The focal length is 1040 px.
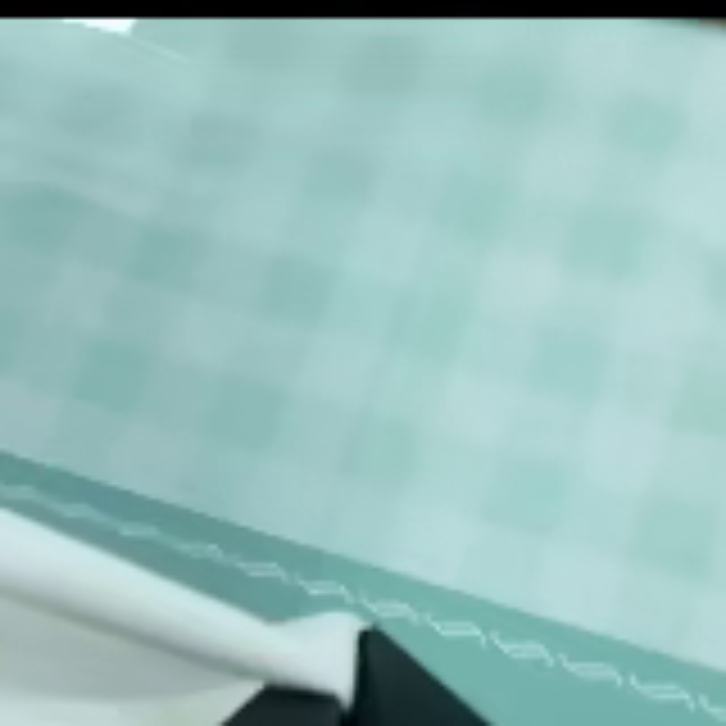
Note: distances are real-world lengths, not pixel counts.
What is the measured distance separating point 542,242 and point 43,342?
29.1 cm

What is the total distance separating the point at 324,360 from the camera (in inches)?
22.99

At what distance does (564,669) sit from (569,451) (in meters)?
0.115

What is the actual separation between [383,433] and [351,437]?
1.8 centimetres

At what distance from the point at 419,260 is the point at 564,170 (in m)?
0.103

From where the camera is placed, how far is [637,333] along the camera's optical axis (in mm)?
582

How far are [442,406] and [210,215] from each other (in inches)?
7.13

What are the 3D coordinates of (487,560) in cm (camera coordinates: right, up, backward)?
(6.5, -10.3, -53.5)

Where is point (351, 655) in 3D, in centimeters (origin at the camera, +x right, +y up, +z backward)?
(-0.2, -5.1, -17.8)

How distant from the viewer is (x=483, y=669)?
51.5 cm

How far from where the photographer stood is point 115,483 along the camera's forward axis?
56.1 centimetres

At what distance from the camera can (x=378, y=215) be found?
619 millimetres

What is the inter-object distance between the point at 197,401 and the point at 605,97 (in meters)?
0.303

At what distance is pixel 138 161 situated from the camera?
0.639 metres

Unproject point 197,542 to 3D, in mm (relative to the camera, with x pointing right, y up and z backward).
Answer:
(-89, -96, -550)

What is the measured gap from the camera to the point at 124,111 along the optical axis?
0.654 metres

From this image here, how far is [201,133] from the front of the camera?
2.115 feet

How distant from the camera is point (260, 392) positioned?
57.9cm
